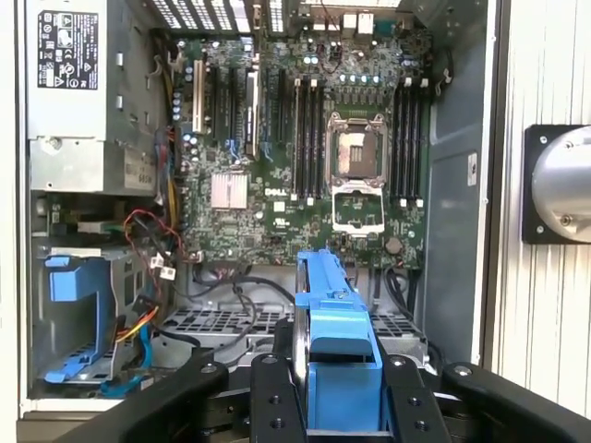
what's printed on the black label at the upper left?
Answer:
white text and warning symbols
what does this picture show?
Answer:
a black gripper holding a blue part over the inside of an open desktop computer.
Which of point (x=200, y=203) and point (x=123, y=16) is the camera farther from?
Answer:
point (x=200, y=203)
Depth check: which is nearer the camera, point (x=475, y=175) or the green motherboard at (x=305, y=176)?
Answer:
point (x=475, y=175)
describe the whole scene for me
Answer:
an open computer case is seen from above, with a green dell motherboard at the top and a metal power supply box on the left. a black gripper at the bottom is holding a blue plastic and metal part over the case, and another blue bracket sits at the lower left. cables run through the case, and a round silver part on a black mount is at the right edge on a ridged pale surface.
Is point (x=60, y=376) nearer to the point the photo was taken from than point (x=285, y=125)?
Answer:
Yep.
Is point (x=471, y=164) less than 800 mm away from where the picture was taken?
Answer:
Yep.
